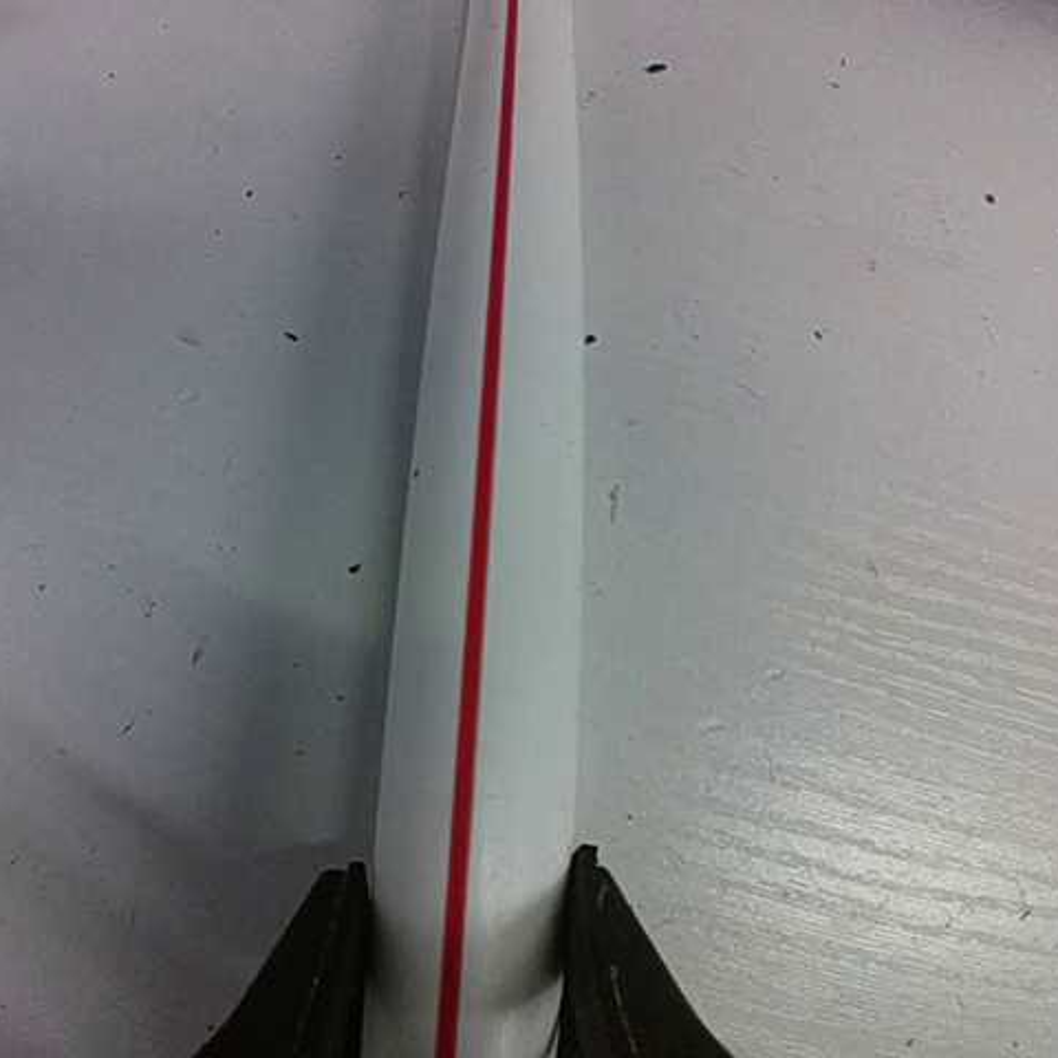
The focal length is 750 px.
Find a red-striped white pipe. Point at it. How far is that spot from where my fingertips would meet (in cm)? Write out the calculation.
Where the fingertips would meet: pixel (470, 895), depth: about 9.4 cm
Red-striped white pipe: pixel (474, 836), depth: about 9.1 cm
Ahead = object depth - fingertip depth = 9.1 - 9.4 = -0.3 cm
Right of the fingertips: about 0.1 cm
Down from the fingertips: about -1.1 cm
Total distance = sqrt(ahead^2 + right^2 + down^2) = sqrt((-0.3)^2 + 0.1^2 + (-1.1)^2) = 1.1 cm
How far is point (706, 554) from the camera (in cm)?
11.3
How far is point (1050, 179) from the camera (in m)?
0.134
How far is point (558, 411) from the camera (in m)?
0.123
